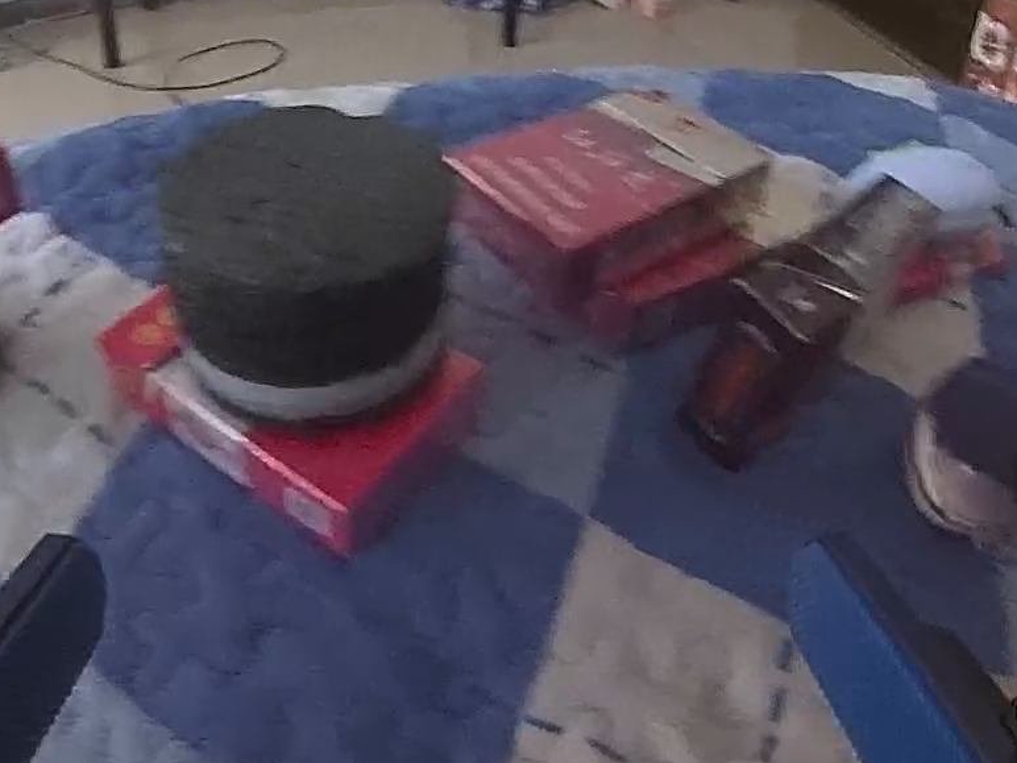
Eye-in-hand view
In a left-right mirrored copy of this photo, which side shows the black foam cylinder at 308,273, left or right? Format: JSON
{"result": "right"}
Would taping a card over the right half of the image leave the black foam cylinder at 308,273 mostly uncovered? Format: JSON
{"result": "yes"}
